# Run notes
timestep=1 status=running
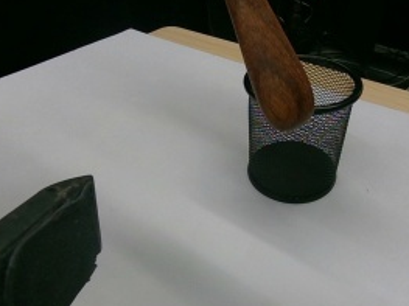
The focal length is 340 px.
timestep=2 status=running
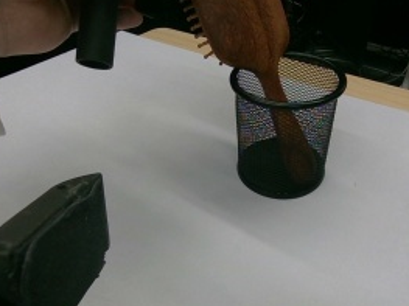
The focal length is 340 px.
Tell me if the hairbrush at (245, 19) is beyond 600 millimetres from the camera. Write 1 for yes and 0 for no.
0

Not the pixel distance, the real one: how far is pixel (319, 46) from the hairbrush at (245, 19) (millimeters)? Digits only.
1835

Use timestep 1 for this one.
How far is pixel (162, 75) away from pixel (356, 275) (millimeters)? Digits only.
373

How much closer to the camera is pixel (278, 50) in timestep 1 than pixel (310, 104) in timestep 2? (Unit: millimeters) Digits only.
63

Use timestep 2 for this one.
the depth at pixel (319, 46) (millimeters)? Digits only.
1904

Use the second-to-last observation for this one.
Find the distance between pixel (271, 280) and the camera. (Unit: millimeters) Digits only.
234

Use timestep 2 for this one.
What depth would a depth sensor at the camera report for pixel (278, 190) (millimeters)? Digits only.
288

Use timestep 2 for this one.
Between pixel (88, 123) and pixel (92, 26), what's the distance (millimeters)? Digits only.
200

